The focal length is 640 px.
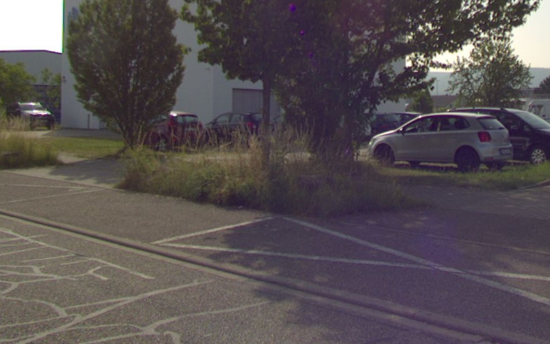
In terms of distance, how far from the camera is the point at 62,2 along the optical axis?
45736 millimetres

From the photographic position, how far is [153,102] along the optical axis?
21.6 meters

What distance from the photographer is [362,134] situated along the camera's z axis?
1456 cm

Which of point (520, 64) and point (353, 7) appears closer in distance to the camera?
point (353, 7)

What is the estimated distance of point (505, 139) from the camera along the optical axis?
1517 centimetres

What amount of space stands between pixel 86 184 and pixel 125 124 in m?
6.94

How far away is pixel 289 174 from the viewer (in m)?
10.4

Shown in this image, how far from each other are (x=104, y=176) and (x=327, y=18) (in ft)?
27.7

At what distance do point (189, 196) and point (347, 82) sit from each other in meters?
4.56

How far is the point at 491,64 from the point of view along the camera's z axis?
60.3m

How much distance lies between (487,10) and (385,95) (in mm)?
2808

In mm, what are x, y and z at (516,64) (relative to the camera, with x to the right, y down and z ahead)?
(23953, -10324, 60692)

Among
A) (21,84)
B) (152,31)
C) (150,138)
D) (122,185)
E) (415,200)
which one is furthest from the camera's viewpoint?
(21,84)

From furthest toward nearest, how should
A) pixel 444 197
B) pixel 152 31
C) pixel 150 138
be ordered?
pixel 150 138, pixel 152 31, pixel 444 197

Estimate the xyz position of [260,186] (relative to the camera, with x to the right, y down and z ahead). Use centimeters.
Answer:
(-22, 21, 1033)

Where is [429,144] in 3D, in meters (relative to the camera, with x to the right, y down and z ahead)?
(3.91, -0.68, 15.80)

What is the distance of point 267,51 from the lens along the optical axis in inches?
406

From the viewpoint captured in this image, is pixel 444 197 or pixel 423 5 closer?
pixel 444 197

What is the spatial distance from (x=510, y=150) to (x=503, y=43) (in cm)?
292

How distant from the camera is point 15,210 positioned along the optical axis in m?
11.0

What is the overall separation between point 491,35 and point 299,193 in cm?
679

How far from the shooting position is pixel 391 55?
43.4ft

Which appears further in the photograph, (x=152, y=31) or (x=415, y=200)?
(x=152, y=31)
